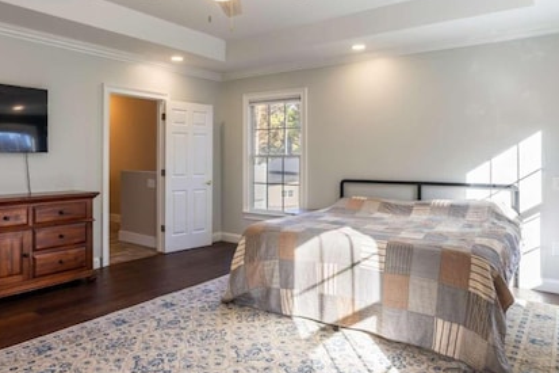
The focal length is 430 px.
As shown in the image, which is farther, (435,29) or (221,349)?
(435,29)

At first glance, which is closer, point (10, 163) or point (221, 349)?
point (221, 349)

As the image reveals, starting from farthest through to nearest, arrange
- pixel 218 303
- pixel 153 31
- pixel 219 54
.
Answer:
pixel 219 54 > pixel 153 31 > pixel 218 303

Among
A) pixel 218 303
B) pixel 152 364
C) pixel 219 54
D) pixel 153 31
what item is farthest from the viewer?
pixel 219 54

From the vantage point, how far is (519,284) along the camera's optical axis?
4312 millimetres

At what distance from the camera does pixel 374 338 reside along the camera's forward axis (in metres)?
3.05

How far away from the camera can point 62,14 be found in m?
3.59

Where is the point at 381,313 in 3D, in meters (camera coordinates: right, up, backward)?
(0.67, -0.84, -3.00)

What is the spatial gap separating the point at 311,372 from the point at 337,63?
3.75m

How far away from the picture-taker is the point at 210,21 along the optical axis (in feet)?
14.1

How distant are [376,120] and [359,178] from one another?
0.71 meters

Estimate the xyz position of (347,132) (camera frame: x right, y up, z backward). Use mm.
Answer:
(810, 667, -5243)

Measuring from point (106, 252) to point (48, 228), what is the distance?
3.50 ft

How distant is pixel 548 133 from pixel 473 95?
0.76m

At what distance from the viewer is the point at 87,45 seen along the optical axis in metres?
4.45

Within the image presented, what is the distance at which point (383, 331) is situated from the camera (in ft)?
9.83

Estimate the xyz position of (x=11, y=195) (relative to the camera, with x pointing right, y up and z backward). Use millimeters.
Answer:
(-2402, -80, -3766)

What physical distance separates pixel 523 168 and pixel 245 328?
3.03 meters

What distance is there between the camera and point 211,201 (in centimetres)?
615

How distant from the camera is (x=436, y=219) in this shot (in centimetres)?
408

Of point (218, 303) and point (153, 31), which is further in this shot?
point (153, 31)

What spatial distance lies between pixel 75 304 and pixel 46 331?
584 mm

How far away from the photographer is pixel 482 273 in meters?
2.67
